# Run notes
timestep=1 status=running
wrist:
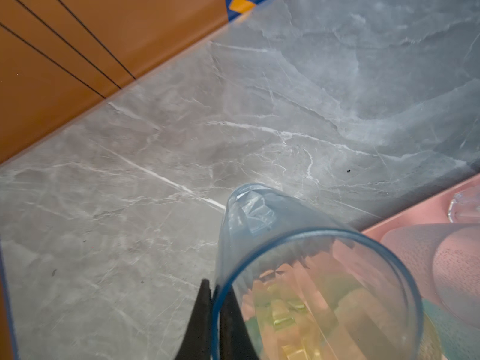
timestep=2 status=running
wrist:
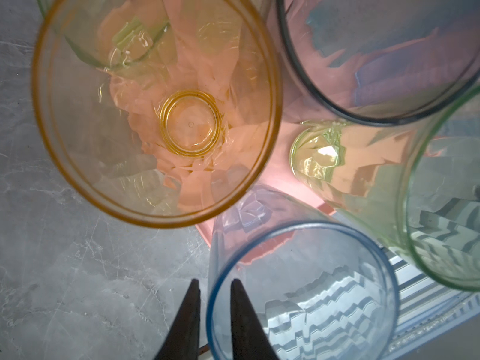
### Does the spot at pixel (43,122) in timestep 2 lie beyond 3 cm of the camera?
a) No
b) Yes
b

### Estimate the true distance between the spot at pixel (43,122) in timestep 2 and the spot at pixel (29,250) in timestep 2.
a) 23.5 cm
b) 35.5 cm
a

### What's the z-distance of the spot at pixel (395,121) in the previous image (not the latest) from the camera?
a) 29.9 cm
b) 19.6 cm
a

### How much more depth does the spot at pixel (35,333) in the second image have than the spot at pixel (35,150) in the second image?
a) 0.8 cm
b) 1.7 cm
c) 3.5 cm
c

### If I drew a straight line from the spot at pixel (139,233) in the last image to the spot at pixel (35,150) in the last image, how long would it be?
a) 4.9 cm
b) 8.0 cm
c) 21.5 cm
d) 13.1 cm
d

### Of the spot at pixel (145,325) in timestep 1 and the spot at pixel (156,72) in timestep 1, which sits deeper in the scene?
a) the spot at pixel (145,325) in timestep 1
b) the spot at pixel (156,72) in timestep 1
b

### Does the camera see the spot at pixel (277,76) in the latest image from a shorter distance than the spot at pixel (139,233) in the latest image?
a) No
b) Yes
b

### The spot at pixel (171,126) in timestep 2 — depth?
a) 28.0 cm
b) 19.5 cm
b

